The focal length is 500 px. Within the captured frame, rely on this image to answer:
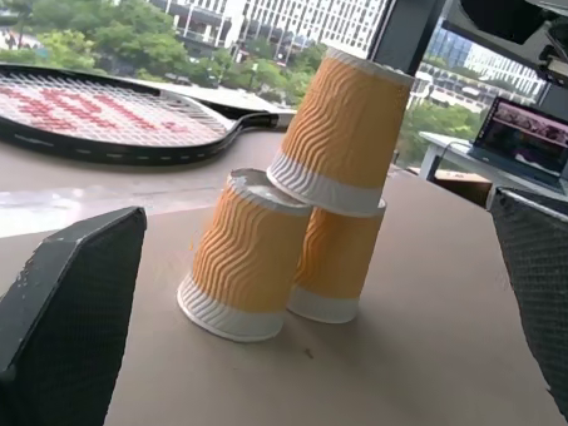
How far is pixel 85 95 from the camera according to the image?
1.928 ft

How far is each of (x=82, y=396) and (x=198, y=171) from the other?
0.45m

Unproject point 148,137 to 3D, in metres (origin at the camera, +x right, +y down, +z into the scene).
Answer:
(-0.144, -0.081, 0.530)

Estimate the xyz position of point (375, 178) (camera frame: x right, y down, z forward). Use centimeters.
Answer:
(5.4, -2.0, 29.6)

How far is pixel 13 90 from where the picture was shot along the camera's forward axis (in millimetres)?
514

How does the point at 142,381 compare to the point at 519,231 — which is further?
the point at 142,381

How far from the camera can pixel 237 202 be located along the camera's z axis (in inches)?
10.89

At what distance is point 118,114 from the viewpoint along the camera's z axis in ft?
1.87

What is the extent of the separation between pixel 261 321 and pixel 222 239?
5.2 cm

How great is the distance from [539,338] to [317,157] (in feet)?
0.67

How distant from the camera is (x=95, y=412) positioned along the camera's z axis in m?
0.08

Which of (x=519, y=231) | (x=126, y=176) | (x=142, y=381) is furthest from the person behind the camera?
(x=126, y=176)

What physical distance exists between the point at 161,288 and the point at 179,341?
0.156ft

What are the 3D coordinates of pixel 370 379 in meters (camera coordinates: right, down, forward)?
(0.050, 0.096, 0.293)

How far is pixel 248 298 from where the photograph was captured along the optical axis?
28.2 centimetres

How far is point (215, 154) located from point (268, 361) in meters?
0.34

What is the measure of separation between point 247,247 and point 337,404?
0.09m

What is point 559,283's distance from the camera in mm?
79

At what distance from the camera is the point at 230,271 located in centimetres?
28.0

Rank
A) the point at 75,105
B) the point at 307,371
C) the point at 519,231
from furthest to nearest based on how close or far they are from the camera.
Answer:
the point at 75,105 → the point at 307,371 → the point at 519,231

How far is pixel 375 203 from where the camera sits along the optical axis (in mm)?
306

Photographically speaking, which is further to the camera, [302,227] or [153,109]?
[153,109]

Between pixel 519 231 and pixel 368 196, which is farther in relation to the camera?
pixel 368 196
